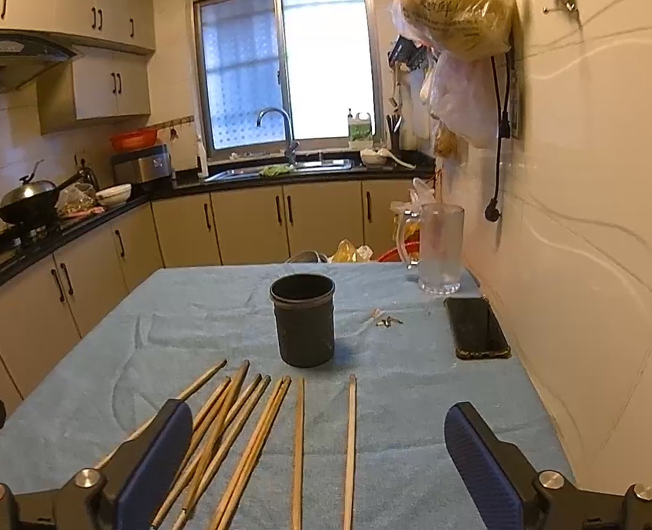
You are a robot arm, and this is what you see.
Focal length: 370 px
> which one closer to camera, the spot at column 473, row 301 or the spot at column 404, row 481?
The spot at column 404, row 481.
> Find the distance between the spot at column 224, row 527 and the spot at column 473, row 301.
50.2 cm.
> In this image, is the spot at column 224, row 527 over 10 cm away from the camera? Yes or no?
Yes.
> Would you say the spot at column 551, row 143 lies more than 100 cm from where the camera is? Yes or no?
No.
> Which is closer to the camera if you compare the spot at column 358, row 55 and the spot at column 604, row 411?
The spot at column 604, row 411.
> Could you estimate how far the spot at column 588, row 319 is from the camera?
42.8 cm.
